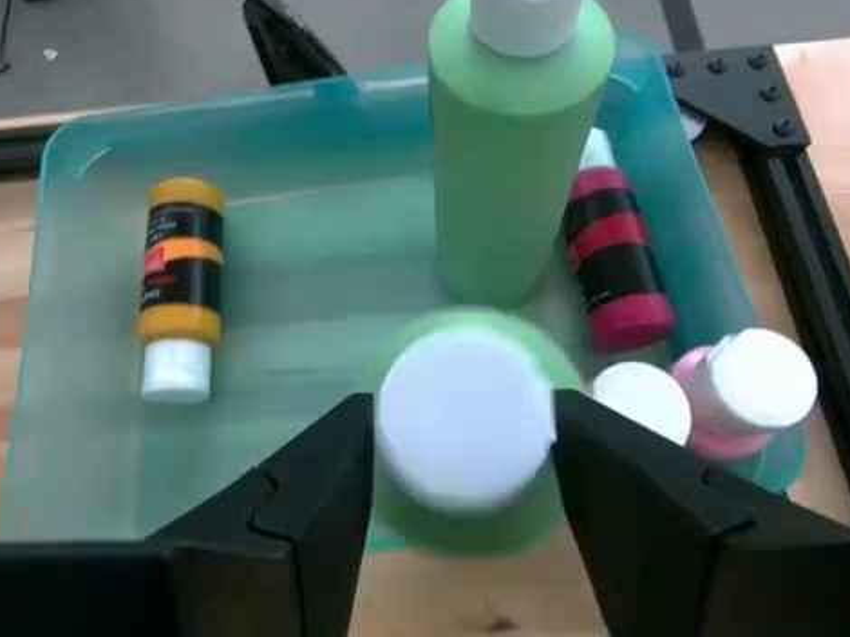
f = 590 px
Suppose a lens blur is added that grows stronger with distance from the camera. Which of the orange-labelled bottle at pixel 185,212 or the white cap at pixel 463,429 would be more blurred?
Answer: the orange-labelled bottle
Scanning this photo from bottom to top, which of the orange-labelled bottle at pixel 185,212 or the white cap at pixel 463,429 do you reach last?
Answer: the orange-labelled bottle
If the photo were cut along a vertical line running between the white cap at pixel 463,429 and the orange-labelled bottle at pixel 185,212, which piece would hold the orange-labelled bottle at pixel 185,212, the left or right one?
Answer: left
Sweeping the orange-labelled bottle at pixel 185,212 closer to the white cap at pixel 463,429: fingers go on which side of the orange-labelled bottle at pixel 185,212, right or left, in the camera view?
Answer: left
